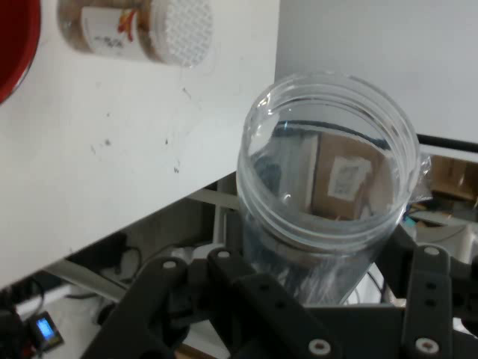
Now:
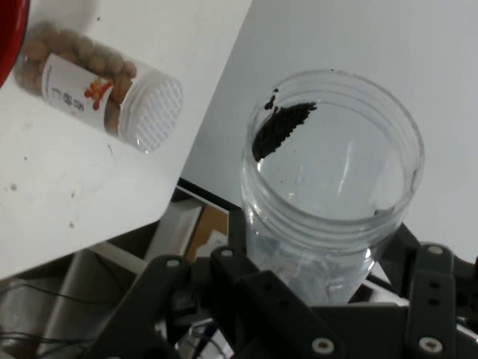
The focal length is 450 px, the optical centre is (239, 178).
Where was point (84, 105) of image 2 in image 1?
[122, 41]
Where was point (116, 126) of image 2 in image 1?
[155, 51]
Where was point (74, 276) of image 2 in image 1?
[221, 233]
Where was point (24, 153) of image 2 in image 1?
[104, 111]
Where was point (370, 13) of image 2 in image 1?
out of view
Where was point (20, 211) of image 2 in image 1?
[122, 163]
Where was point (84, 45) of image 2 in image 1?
out of view
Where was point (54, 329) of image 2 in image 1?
hidden
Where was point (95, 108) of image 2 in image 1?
[131, 39]
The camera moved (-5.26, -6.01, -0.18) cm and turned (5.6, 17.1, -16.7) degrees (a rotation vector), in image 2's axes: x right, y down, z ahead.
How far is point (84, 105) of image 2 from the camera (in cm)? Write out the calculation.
Match in image 1: (122, 41)
Lens distortion: small
With the camera's turn undone = (122, 41) rotated by (-5.6, -17.1, 16.7) degrees = (15, 24)
Disparity in y = 24 - 105 = -81 px
Pixels from centre = 24 - 178 = -154 px
Depth = (focal length × move down - pixels from centre × move ahead) / disparity = (450 × (-6.01) - (-154) × (-0.18)) / (-81) = (-2704.5 - 27.72) / (-81) = -2732.22 / (-81) = 33.7 cm
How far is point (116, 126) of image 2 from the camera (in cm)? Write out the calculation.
Match in image 1: (155, 51)
Lens distortion: small
With the camera's turn undone = (155, 51) rotated by (-5.6, -17.1, 16.7) degrees = (48, 47)
Disparity in y = 47 - 126 = -79 px
Pixels from centre = 47 - 178 = -131 px
Depth = (focal length × move down - pixels from centre × move ahead) / disparity = (450 × (-6.01) - (-131) × (-0.18)) / (-79) = (-2704.5 - 23.58) / (-79) = -2728.08 / (-79) = 34.5 cm
